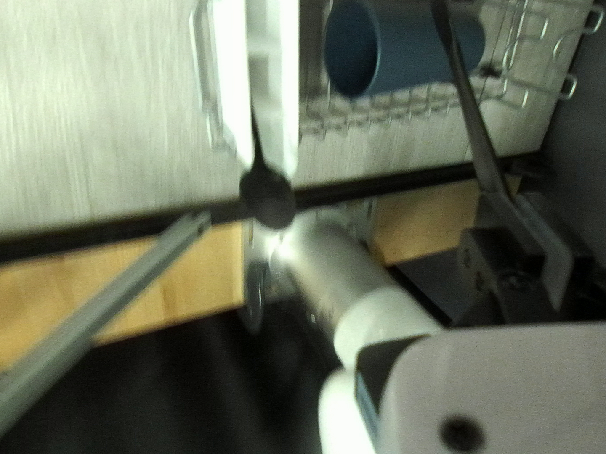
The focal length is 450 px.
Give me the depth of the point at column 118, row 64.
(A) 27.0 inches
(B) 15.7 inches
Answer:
B
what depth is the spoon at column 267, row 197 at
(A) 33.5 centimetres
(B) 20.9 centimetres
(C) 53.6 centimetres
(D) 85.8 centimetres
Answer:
A
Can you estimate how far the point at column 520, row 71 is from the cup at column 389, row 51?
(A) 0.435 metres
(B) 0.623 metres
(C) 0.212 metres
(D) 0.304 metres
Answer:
D
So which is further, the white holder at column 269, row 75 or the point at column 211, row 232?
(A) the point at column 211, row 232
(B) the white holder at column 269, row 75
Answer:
A
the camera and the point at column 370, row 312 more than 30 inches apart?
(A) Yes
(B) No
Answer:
B
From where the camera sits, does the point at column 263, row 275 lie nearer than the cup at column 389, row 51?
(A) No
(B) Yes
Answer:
A
